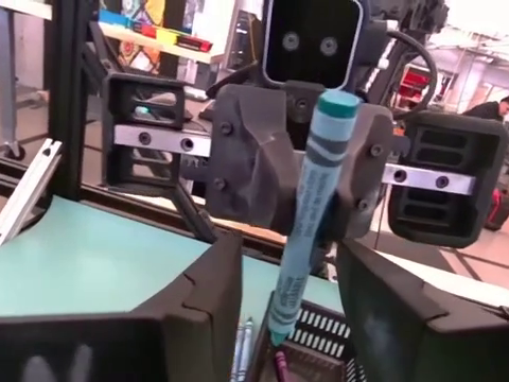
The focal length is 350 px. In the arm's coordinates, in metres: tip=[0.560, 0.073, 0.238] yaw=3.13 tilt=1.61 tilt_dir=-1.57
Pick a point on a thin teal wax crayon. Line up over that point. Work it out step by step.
Thin teal wax crayon: pixel (305, 229)
Where the gripper would land: (300, 251)
Gap right in the picture ≈ 0.001 m
Gap up in the picture ≈ 0.009 m
Picture right, in the arm's axes = (cos(yaw), sin(yaw)) = (cos(3.13), sin(3.13)) = (-1.000, 0.012)
Picture up, in the arm's axes = (-sin(yaw), cos(yaw)) = (-0.012, -1.000)
Move = gap right × picture right + gap up × picture up = 0.001 × (-1.000, 0.012) + 0.009 × (-0.012, -1.000) = (-0.001, -0.009) m
New position = tip + move = (0.560, 0.073) + (-0.001, -0.009) = (0.559, 0.064) m
Length of the move = √((-0.001)² + (-0.009)²) = 0.009 m
Lined up before the move (within 0.02 m)? 0.009 < 0.02, so yes
